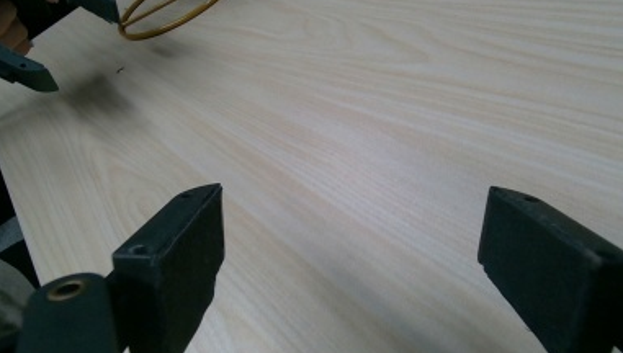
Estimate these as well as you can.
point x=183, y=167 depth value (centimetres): 22
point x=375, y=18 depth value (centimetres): 25
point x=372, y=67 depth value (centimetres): 22
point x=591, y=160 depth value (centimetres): 14
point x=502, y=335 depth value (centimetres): 11
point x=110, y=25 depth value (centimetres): 45
